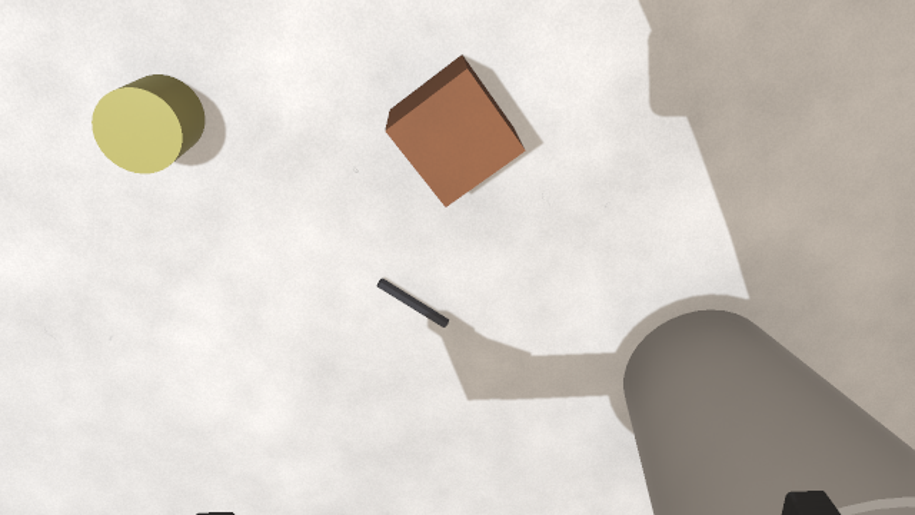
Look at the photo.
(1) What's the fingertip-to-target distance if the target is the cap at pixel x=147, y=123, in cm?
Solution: 15.6 cm
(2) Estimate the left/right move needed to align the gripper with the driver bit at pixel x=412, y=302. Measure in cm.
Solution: 2.4 cm to the left
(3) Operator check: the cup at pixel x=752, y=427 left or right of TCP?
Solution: Right
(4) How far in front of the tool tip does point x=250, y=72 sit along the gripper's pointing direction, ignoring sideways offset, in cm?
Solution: 13.3 cm
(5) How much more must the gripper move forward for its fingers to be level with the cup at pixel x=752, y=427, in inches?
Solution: 2.3 in
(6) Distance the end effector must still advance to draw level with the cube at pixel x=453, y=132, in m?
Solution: 0.104 m
